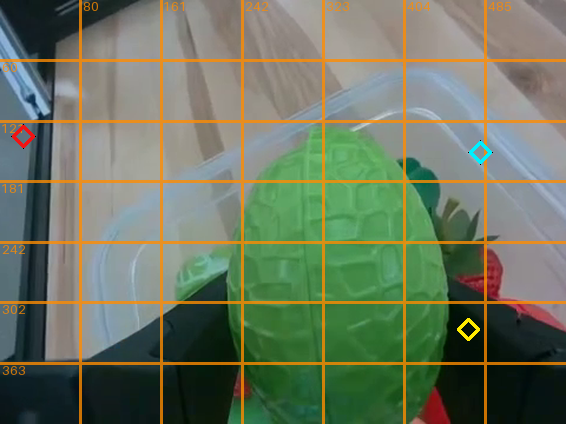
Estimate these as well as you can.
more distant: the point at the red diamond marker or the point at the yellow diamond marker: the point at the red diamond marker
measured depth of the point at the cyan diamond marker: 20.7 cm
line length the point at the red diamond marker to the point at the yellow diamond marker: 39.3 cm
